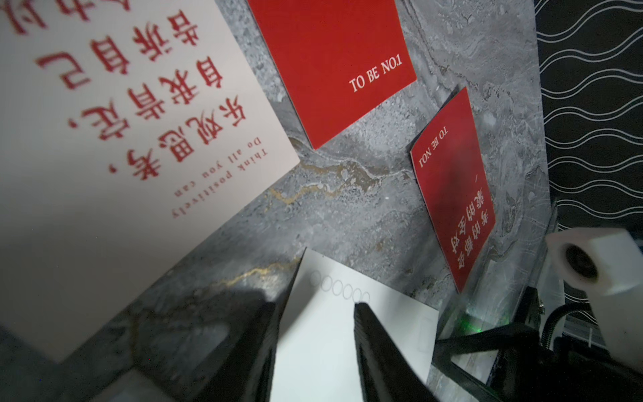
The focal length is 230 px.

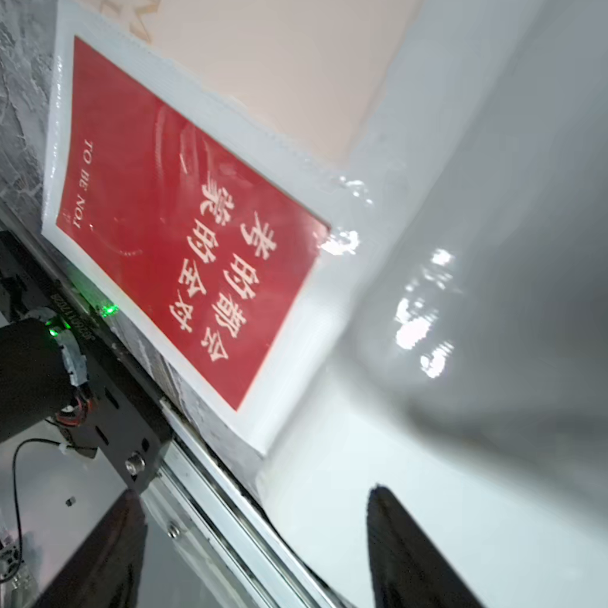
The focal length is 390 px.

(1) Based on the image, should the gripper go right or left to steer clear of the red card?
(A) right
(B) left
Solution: A
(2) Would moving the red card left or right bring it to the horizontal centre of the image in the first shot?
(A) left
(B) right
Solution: A
